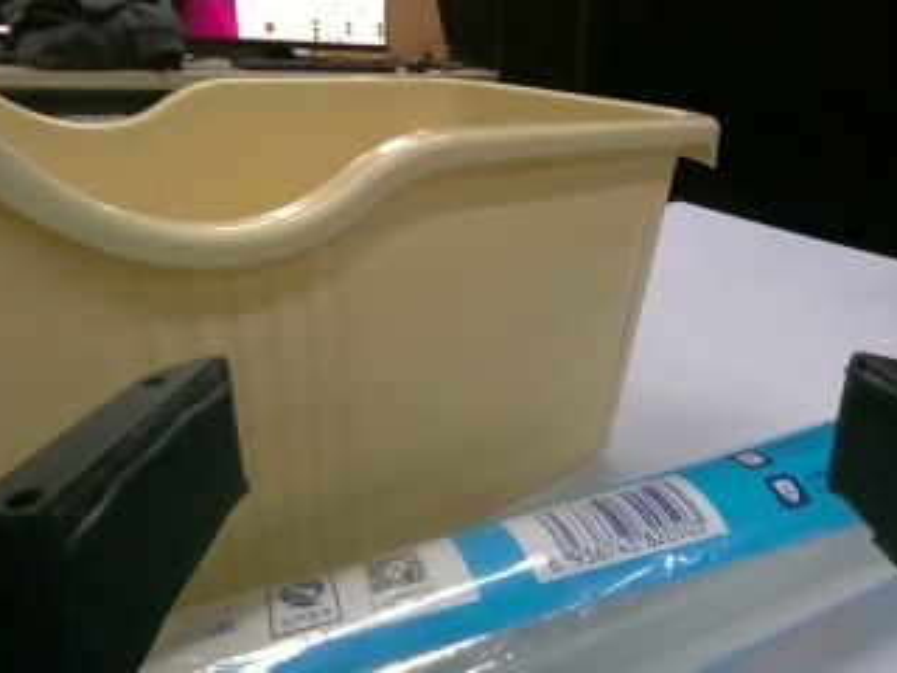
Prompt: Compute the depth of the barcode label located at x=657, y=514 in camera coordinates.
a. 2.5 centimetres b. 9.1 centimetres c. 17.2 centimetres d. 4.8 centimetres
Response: c.

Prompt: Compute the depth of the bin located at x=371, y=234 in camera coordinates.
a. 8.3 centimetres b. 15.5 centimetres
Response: b.

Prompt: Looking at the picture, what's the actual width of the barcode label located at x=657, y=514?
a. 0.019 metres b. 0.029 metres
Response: a.

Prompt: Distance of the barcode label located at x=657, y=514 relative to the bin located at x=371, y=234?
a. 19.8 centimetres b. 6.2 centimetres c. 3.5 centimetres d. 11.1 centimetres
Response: d.

